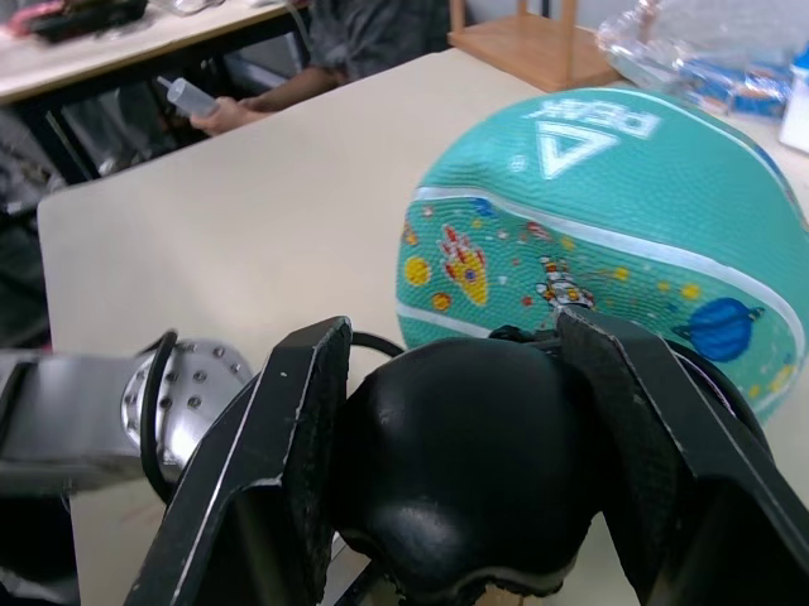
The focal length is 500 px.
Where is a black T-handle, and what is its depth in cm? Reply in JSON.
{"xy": [462, 469], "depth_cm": 6.8}
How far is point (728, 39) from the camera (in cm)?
52.6
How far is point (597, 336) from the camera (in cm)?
7.9
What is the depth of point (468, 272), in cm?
20.9
